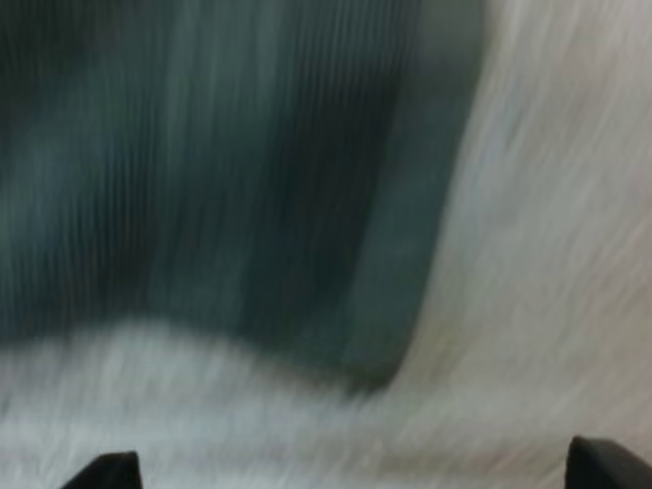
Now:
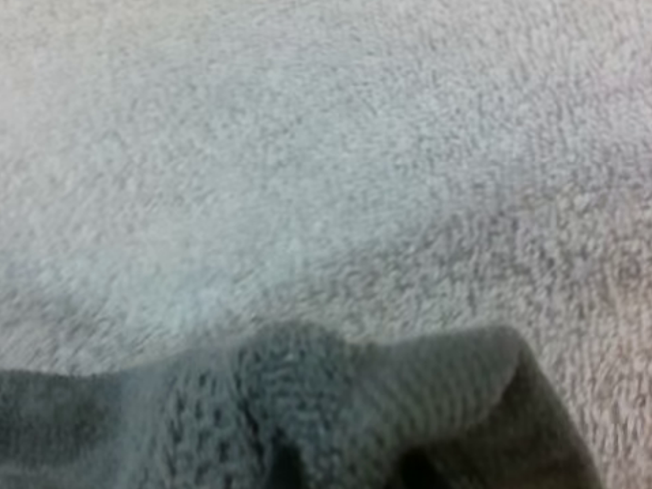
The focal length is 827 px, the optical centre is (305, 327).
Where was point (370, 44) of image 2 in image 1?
out of view
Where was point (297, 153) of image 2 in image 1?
out of view
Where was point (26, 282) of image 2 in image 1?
out of view
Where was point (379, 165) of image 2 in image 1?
out of view
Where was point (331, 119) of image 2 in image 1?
out of view
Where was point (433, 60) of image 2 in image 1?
out of view
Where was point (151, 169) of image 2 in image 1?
out of view
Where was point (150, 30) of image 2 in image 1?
out of view
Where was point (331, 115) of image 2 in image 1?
out of view
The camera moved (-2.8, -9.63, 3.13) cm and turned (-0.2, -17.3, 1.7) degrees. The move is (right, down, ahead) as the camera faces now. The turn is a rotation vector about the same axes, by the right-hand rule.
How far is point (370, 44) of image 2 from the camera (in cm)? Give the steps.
Same point in image 1: out of view, so can't triangulate
Depth by eye ≈ 20.6 cm
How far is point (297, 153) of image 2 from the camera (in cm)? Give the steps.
Same point in image 1: out of view, so can't triangulate
Depth by eye ≈ 21.6 cm
